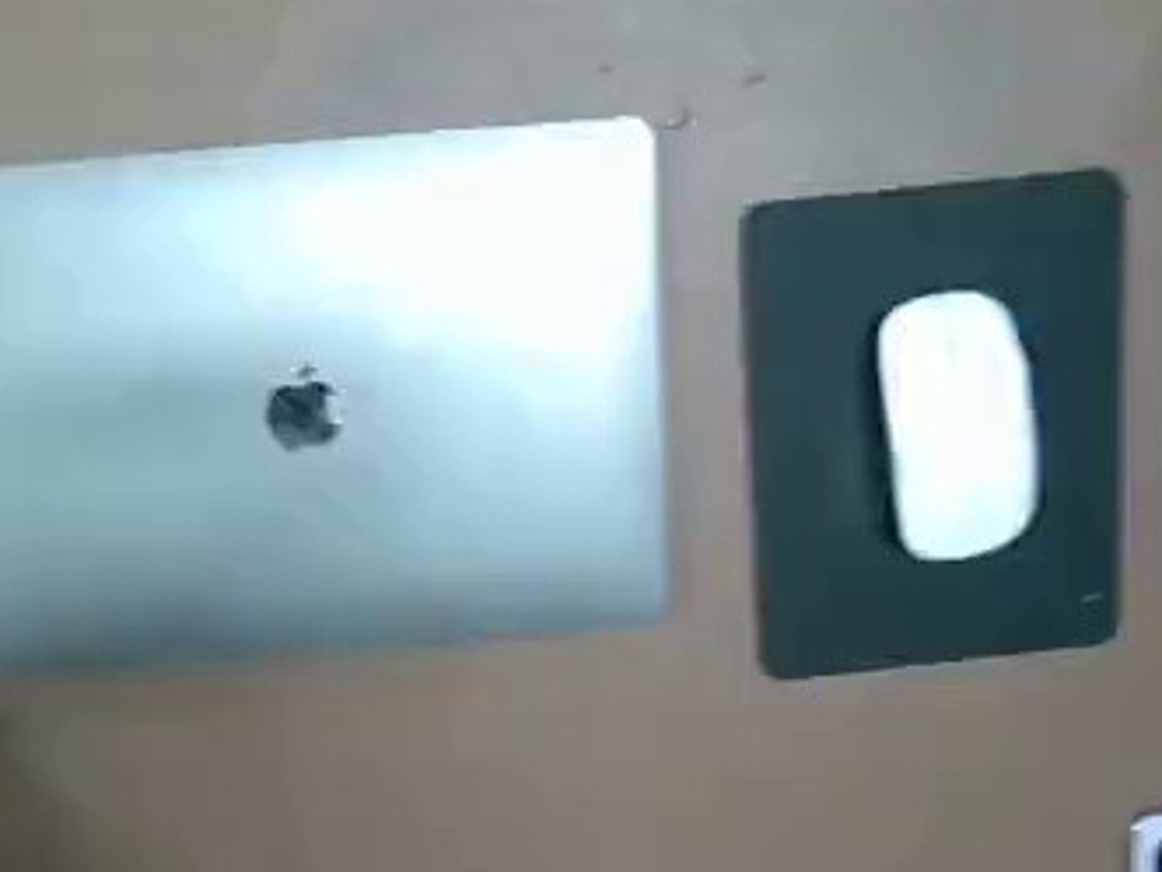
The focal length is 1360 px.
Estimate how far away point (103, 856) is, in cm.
61.5
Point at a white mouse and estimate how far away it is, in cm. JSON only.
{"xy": [953, 362], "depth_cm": 55.5}
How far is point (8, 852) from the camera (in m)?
0.613
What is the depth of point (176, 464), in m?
0.572
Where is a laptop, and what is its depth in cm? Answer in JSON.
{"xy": [271, 397], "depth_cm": 56.7}
